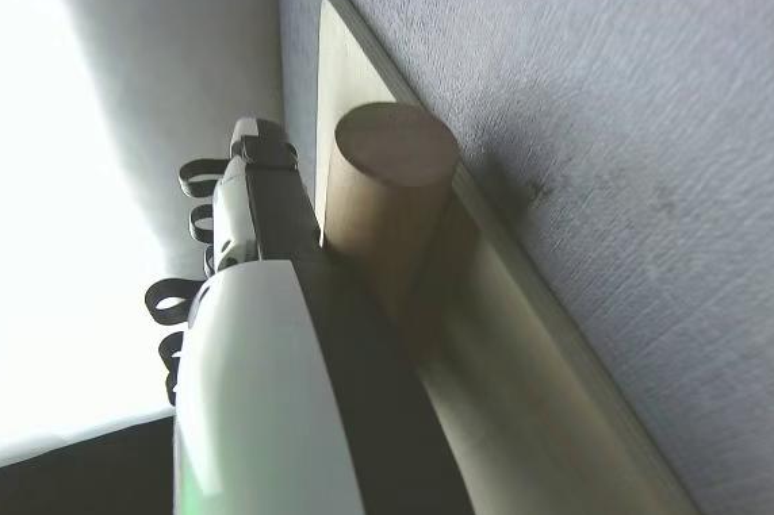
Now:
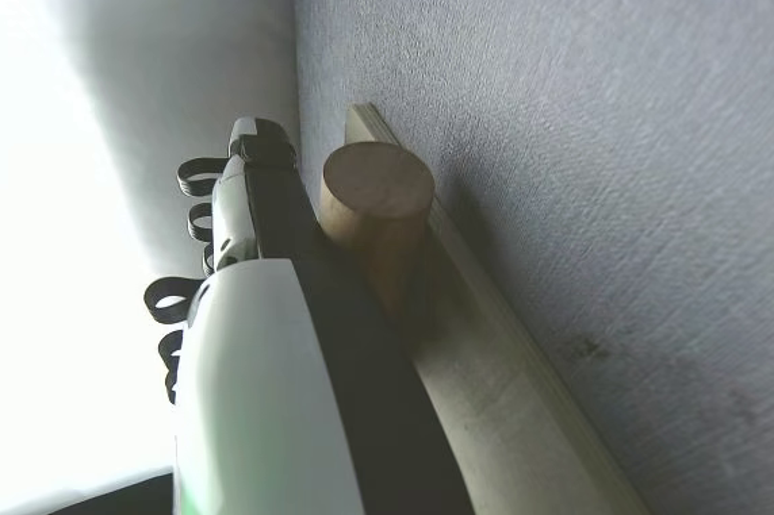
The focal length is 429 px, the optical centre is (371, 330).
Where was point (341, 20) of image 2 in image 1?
out of view
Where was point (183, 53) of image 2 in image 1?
out of view
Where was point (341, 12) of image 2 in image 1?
out of view
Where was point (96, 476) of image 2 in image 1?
[79, 421]
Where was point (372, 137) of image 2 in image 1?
[348, 29]
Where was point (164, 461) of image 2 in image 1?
[147, 409]
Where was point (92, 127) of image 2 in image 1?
[68, 41]
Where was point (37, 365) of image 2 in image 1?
[16, 300]
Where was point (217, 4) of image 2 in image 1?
out of view
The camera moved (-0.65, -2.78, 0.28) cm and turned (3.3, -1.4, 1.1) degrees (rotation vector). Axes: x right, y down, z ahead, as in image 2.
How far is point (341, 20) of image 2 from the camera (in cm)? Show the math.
Same point in image 1: out of view, so can't triangulate
Depth by eye ≈ 16.1 cm
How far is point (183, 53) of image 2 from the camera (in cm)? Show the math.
Same point in image 1: out of view, so can't triangulate
Depth by eye ≈ 22.2 cm
